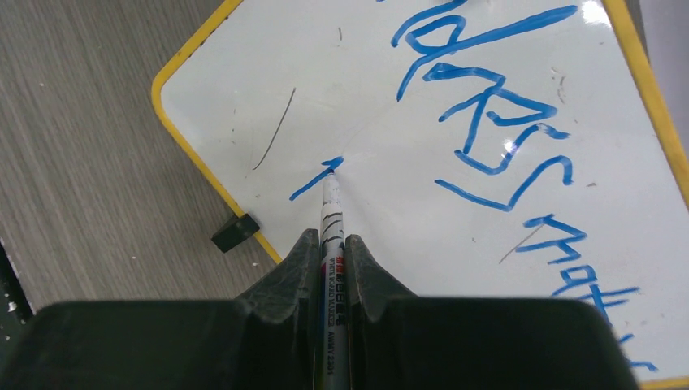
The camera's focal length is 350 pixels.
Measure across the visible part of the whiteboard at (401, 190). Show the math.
Actual size ~ 23.3 cm
Endpoints: (218, 190), (679, 190)
Size in pixels = 679 - 218 = 461 px
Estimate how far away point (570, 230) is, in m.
0.167
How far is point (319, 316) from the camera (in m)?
0.106
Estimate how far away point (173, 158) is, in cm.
23.3
